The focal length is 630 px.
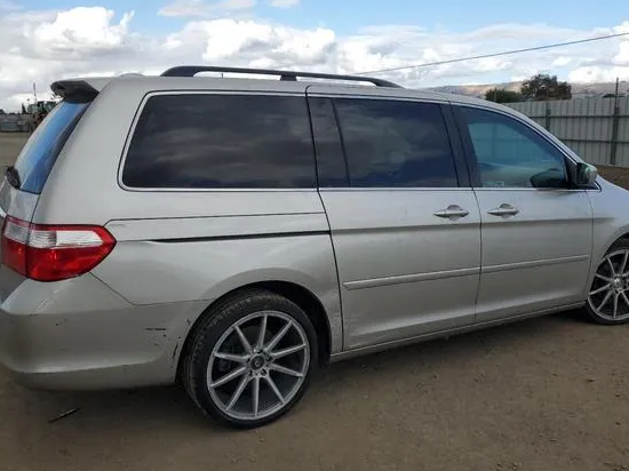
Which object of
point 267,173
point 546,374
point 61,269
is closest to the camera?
point 61,269

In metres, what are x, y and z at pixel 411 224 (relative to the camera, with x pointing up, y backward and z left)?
(0.06, -3.57, -0.55)

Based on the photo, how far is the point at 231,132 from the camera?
3206 millimetres

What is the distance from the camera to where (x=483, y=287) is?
156 inches

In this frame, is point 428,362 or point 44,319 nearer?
point 44,319

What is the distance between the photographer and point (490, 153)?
4.09m

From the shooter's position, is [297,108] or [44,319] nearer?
[44,319]

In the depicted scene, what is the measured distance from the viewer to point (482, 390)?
3.70 meters

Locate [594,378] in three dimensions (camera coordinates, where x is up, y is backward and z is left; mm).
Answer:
(-880, -3860, -1715)

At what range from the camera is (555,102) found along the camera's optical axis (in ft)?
66.8

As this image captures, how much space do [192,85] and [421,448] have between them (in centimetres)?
212

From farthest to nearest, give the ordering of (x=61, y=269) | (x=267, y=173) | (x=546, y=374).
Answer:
(x=546, y=374) → (x=267, y=173) → (x=61, y=269)

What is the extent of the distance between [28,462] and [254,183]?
1.70 metres

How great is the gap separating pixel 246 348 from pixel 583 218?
2622mm

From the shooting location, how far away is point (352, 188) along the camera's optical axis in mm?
3467

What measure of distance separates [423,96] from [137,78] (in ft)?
5.81

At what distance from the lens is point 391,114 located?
12.3 ft

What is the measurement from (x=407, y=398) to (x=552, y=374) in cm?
101

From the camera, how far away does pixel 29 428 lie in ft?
10.9

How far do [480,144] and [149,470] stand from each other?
9.07 ft

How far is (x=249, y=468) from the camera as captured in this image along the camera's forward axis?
2930mm

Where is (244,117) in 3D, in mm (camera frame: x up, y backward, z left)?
(614, -3263, 365)

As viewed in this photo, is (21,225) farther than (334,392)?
No
